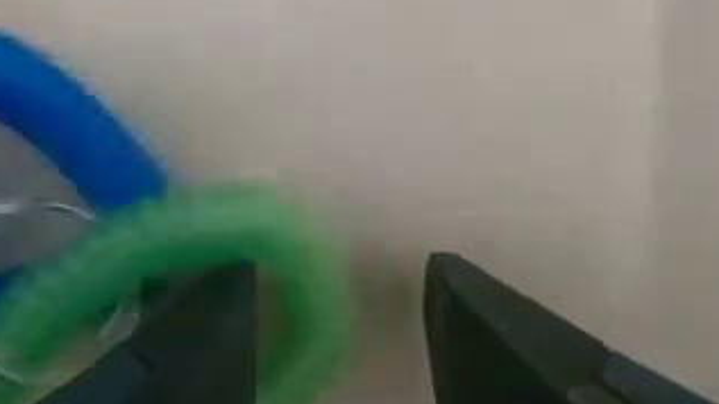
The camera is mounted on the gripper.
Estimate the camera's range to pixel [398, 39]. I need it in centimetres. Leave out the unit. 12
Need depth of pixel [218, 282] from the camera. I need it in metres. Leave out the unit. 0.09
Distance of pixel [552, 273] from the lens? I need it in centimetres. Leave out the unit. 12
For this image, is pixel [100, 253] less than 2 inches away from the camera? No.
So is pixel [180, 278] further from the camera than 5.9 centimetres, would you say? Yes.
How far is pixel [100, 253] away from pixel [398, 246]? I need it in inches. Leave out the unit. 2
